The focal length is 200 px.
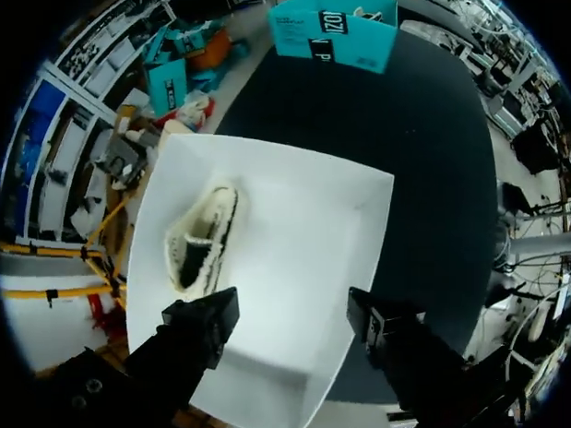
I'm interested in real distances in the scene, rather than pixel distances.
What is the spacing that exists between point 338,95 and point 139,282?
514mm

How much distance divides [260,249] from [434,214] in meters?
0.325

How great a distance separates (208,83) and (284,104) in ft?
4.433

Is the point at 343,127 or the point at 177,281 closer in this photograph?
the point at 177,281

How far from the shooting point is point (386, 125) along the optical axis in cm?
33.0

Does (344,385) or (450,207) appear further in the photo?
(450,207)

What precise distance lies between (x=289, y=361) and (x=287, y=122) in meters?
0.459

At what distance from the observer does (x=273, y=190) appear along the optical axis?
0.336m

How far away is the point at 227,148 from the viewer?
0.249 m

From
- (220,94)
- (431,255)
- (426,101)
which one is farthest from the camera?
(220,94)

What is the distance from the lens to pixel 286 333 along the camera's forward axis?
293 millimetres

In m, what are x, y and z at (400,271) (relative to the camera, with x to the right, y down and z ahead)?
(0.196, 0.097, 0.281)

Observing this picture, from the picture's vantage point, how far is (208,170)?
13.58 inches

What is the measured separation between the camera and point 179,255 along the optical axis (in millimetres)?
274

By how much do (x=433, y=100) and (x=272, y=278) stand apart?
0.563m

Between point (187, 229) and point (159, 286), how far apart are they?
12.0cm

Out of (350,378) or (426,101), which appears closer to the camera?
(350,378)

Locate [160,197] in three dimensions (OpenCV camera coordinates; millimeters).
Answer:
(-189, -26, 252)

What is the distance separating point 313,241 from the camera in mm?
314

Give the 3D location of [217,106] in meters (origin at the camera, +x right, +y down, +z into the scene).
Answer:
(-0.551, -0.865, 1.329)

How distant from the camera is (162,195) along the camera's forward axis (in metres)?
0.254

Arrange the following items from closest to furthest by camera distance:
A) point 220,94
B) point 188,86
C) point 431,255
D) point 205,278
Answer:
point 205,278
point 431,255
point 188,86
point 220,94

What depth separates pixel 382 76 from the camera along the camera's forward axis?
1.162 ft
